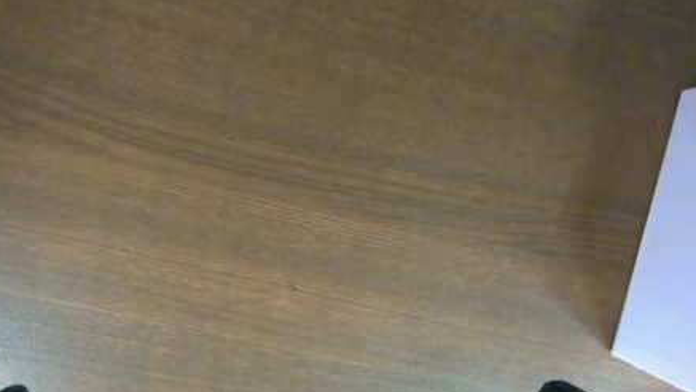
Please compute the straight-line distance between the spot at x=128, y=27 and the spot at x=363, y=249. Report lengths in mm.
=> Close to 204 mm.
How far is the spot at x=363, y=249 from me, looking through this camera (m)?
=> Close to 0.346 m.
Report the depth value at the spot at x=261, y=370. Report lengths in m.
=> Looks like 0.336 m.
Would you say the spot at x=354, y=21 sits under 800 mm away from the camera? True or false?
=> true
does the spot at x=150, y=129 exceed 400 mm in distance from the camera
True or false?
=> false
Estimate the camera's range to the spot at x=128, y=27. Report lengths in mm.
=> The camera is 312 mm from the spot at x=128, y=27.
